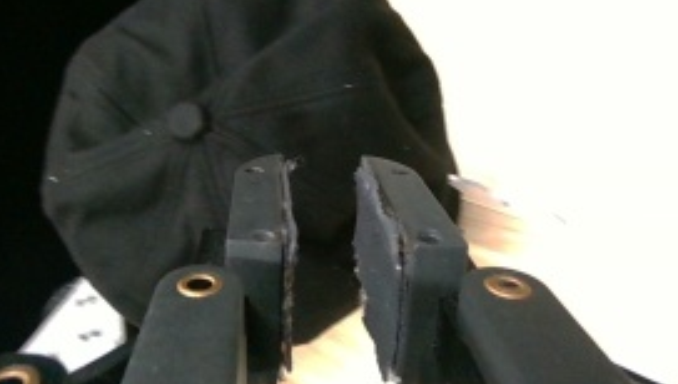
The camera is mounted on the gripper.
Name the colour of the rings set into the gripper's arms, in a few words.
Brass or gold
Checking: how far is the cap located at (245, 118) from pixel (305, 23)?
roughly 5.5cm
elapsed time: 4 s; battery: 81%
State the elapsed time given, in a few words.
4 s
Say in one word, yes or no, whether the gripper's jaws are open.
Yes
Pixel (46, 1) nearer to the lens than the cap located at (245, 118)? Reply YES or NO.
NO
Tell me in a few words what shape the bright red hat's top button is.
Round, but the hat is black
